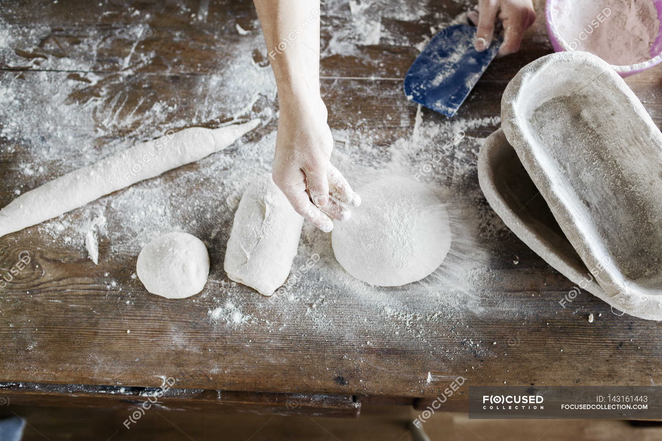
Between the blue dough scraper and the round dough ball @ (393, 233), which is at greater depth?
blue dough scraper
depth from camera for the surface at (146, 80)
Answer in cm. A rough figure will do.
65
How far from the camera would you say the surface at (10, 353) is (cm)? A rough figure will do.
58
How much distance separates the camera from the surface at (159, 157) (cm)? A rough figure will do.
60
